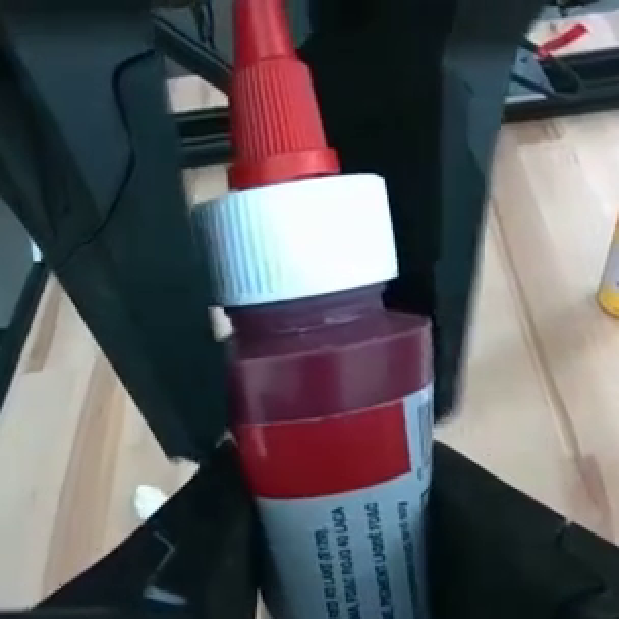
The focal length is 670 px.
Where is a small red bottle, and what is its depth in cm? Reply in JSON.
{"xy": [332, 355], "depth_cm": 7.9}
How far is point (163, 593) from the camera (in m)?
0.06
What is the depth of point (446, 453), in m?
0.10
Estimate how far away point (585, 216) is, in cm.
50.4
